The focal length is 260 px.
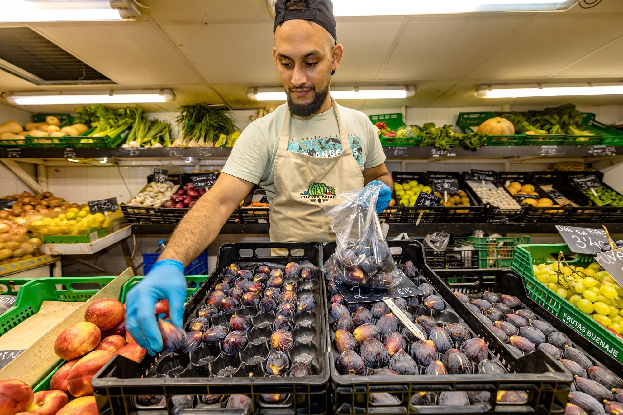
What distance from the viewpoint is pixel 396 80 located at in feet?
10.7

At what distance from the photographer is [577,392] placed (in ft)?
2.43

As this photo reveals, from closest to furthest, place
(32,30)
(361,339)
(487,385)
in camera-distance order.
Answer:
(487,385) < (361,339) < (32,30)

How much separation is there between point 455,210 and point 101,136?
444cm

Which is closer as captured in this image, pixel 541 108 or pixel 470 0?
pixel 470 0

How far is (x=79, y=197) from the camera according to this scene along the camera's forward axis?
13.9 ft

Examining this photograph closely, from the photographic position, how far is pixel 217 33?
2305mm

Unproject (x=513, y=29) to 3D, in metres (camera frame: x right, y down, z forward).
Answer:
(1.81, -1.60, 2.29)

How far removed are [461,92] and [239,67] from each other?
3.00 metres

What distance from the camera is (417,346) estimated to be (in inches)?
31.7

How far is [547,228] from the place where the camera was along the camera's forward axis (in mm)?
3121

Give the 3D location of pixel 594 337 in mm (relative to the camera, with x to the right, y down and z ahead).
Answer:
(1215, 559, 1097)

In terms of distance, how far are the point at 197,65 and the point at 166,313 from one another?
107 inches

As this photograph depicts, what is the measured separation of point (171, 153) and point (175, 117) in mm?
1383

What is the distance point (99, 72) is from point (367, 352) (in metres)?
3.99

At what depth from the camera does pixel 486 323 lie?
98 cm

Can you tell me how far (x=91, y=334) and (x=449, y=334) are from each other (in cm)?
136

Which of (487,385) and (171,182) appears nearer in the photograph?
(487,385)

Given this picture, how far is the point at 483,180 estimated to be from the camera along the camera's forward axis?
3.78 meters

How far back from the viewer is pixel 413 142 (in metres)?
3.13

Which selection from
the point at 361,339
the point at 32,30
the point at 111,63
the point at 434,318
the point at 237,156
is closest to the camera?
the point at 361,339

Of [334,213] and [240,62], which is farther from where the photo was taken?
[240,62]

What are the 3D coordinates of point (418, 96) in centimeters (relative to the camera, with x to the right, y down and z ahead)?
(155, -162, 372)
